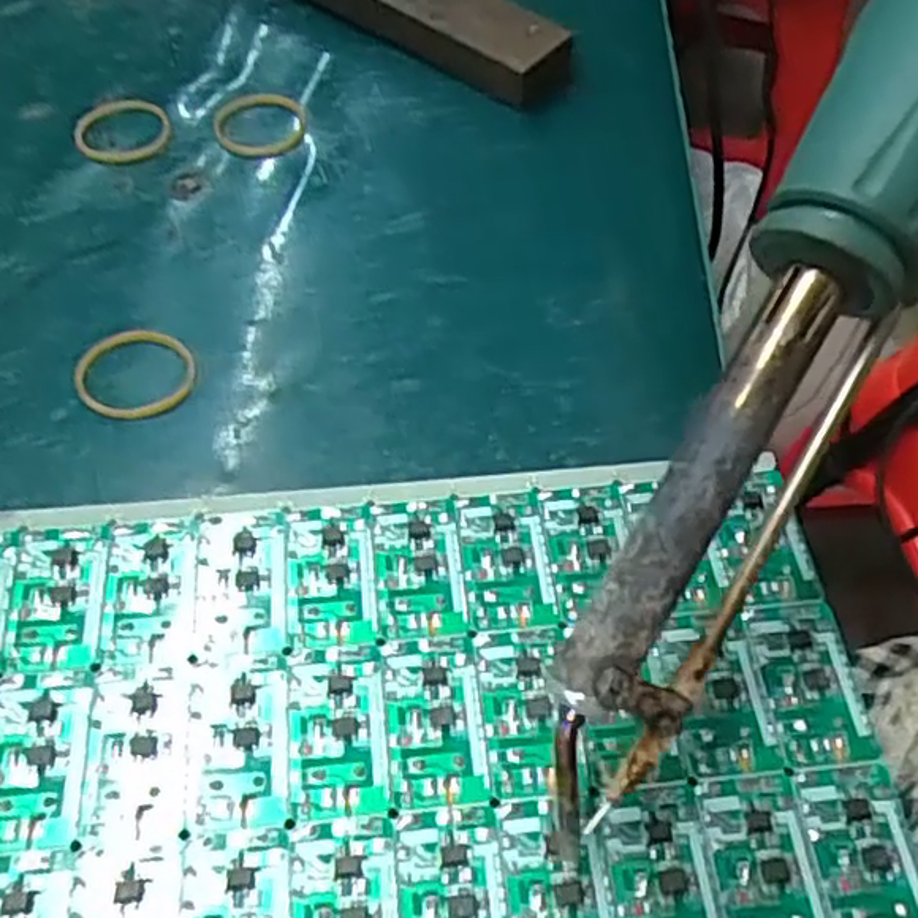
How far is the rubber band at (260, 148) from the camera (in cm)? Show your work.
Edge pixels: (213, 126), (306, 126)
Actual size ≈ 3.1 cm
Size in pixels = 306 - 213 = 93 px
Focal length ≈ 980 px
Depth = focal length * actual size / size in pixels = 980 * 3.1 / 93 = 32.7 cm
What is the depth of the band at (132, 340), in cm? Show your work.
Edge pixels: (73, 375), (196, 375)
Actual size ≈ 3.3 cm
Size in pixels = 196 - 73 = 123 px
Depth = focal length * actual size / size in pixels = 980 * 3.3 / 123 = 26.3 cm
